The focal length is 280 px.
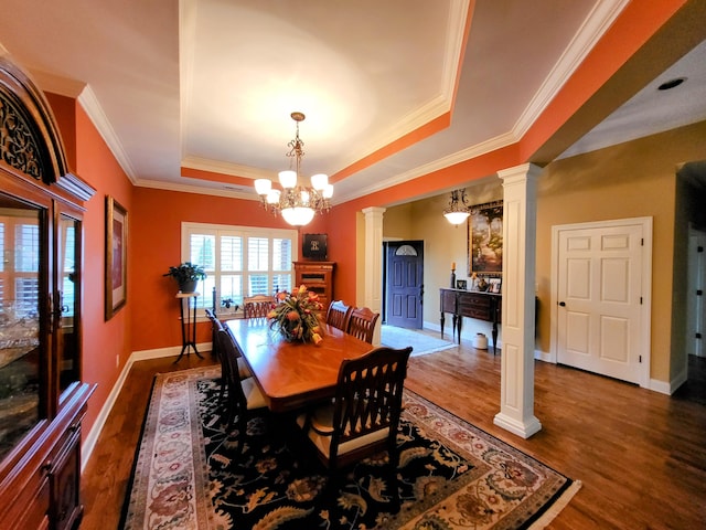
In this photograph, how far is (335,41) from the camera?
1837 mm

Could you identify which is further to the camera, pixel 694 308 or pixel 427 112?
pixel 694 308

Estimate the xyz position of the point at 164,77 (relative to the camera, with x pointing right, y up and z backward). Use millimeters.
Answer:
(-1209, 1202, -1828)

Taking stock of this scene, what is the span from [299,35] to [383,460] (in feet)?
9.64

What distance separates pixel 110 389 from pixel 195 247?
7.50 feet

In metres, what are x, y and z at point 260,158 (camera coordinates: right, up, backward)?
(-1.26, 1.46, -3.90)

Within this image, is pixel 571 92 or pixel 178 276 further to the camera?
pixel 178 276

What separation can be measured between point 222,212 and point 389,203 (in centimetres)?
281

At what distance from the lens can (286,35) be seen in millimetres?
1788

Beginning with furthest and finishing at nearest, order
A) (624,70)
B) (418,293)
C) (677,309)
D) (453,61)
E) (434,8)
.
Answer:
(418,293) > (677,309) > (453,61) > (434,8) > (624,70)

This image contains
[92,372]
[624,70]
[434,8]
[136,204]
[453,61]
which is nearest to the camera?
[624,70]

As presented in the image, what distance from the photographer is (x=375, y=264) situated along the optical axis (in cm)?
452

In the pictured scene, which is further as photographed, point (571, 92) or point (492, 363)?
point (492, 363)

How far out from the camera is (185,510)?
1658 mm

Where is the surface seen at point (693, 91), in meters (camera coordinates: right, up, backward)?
(2.86, 1.46, -2.39)

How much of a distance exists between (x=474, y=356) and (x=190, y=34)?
498 centimetres

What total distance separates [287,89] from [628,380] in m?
5.03

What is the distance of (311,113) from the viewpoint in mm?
2713

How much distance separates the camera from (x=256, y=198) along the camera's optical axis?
16.3 feet

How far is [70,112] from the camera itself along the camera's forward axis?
192 centimetres

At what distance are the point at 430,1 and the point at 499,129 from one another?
1.25 metres

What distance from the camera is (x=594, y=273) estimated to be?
3857 millimetres

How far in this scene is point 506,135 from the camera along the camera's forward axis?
2502 millimetres
